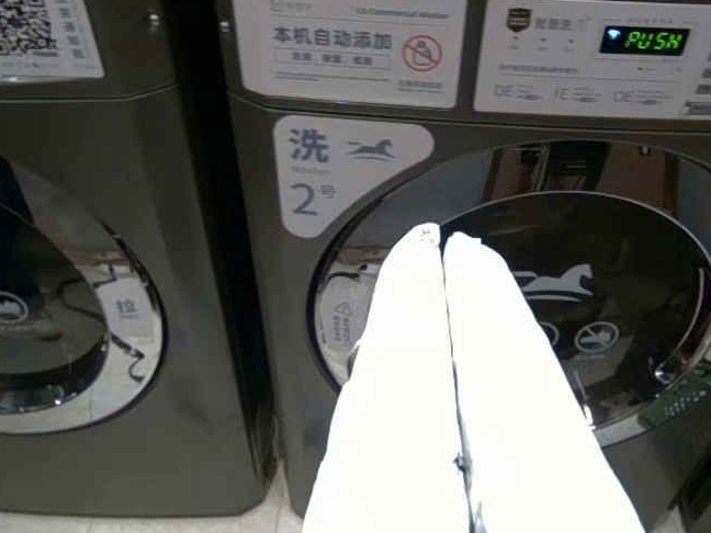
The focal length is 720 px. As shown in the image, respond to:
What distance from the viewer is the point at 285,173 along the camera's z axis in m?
0.717

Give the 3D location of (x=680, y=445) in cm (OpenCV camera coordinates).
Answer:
(47.3, 26.1, 102.2)

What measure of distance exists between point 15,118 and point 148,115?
12.2 centimetres

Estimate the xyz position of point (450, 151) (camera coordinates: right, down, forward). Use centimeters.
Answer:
(8.8, -10.6, 67.7)

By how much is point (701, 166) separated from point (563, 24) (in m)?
0.210

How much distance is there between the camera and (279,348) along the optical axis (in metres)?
0.929

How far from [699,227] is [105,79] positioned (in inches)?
23.53

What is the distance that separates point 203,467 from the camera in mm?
1148

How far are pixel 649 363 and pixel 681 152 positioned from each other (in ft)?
1.095

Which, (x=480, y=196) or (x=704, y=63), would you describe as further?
(x=480, y=196)

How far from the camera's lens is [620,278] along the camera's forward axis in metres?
0.797

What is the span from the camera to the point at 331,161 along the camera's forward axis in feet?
2.295

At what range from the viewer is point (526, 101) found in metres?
0.631

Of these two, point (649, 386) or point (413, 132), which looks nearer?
point (413, 132)

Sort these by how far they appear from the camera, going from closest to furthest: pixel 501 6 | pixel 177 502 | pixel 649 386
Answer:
pixel 501 6 < pixel 649 386 < pixel 177 502

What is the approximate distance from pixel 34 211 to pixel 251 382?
16.76 inches

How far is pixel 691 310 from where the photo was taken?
82.5cm

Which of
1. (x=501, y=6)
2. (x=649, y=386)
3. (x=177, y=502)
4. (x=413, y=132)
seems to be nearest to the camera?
(x=501, y=6)

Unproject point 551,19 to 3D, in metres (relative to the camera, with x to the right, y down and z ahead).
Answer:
(0.155, -0.196, 0.578)

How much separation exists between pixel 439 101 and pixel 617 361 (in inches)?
17.64

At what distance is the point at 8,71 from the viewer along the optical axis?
656 mm

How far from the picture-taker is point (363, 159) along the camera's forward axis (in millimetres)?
693

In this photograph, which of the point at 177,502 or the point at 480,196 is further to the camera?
the point at 177,502
